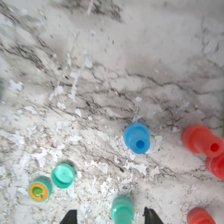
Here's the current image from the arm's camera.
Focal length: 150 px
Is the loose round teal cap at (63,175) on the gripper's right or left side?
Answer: With the gripper as reference, the loose round teal cap at (63,175) sits to the left.
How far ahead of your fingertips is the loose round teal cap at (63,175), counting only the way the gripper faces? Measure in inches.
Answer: In the gripper's forward direction, the gap from the tips to the loose round teal cap at (63,175) measures 3.0 in.
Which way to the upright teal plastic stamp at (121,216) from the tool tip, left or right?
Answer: To reach the upright teal plastic stamp at (121,216), the hand has to go right.
